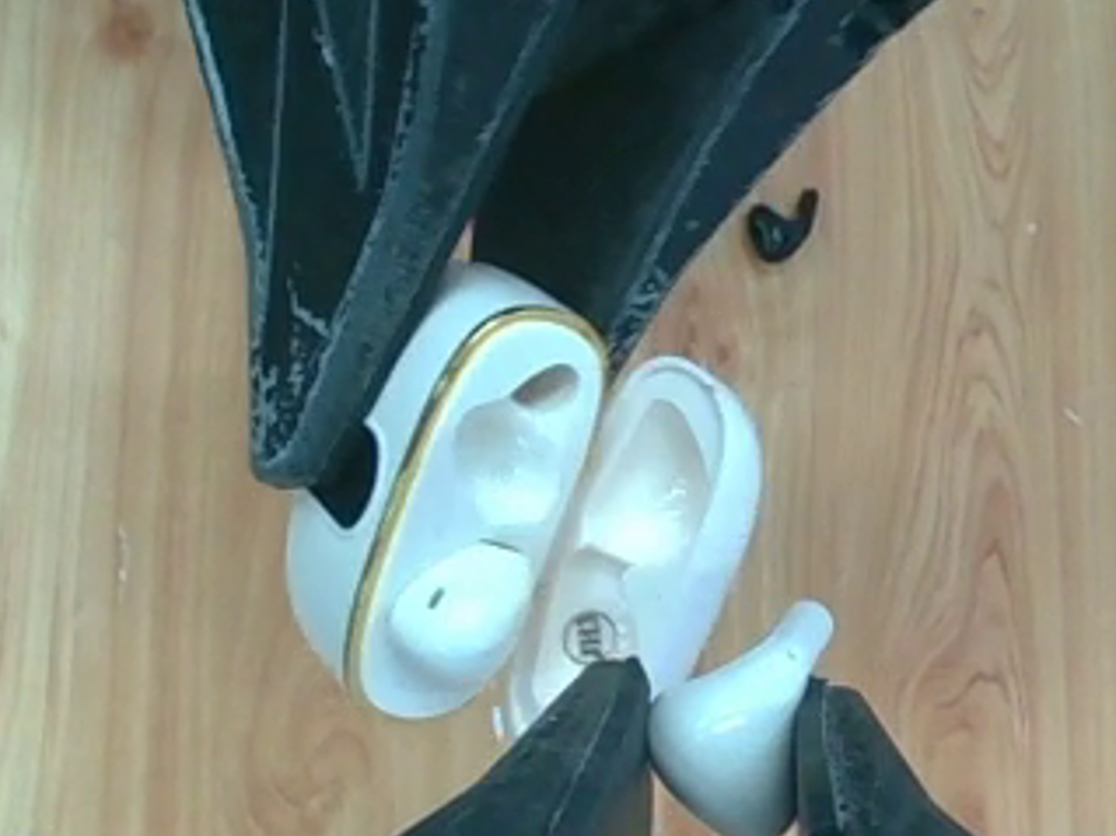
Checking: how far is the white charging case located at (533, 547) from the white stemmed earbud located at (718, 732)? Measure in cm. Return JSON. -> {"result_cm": 4.9}
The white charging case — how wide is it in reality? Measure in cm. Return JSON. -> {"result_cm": 4.4}
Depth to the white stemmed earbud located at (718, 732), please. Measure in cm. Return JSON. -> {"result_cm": 13.5}
